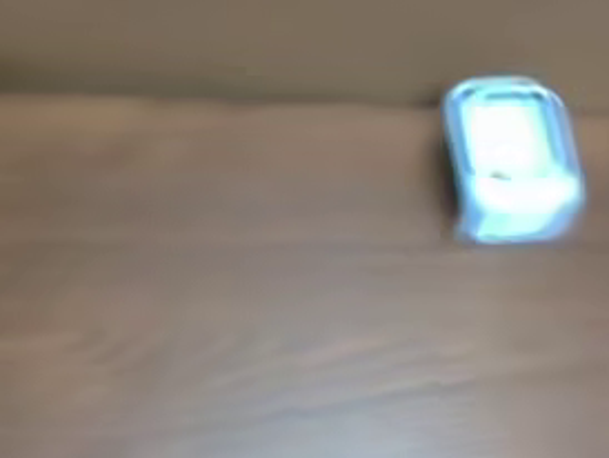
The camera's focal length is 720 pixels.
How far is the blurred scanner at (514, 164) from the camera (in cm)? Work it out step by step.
Physical span ≈ 14.6 cm
Edges: (504, 76), (524, 240)
Apparent span = √((524 - 504)² + (240 - 76)²) = 165 px
Distance = focal length · physical span / apparent span = 720 · 14.6 / 165 = 63.7 cm
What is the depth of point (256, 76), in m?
0.725
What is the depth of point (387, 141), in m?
0.716
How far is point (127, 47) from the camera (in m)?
0.692
